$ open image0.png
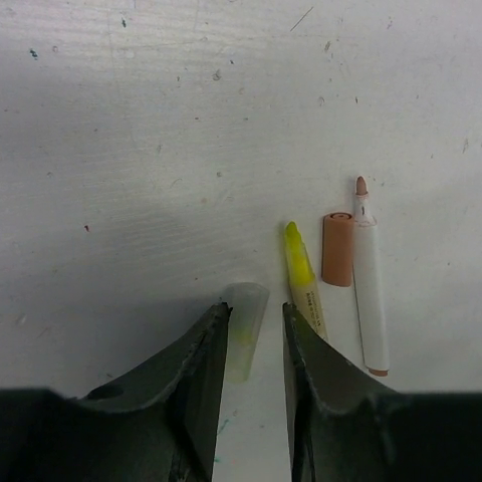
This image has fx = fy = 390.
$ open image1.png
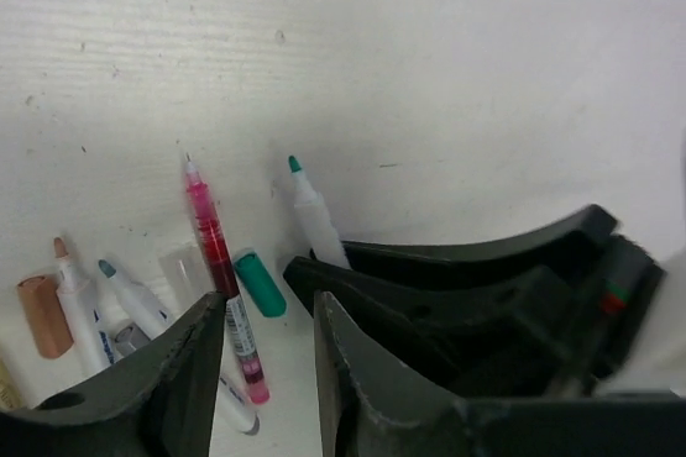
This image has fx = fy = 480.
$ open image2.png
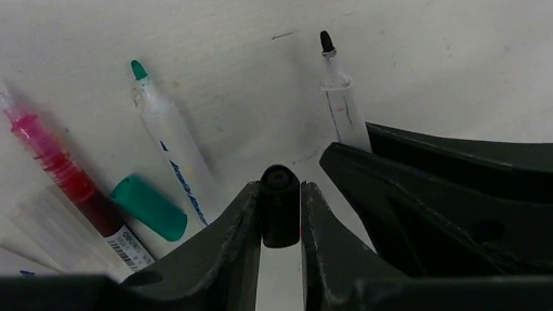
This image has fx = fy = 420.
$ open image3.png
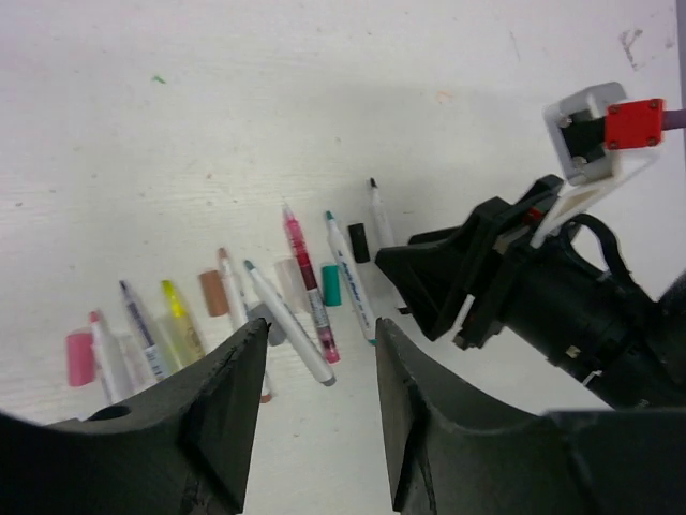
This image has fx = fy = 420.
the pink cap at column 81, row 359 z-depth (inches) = 10
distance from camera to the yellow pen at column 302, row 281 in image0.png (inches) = 6
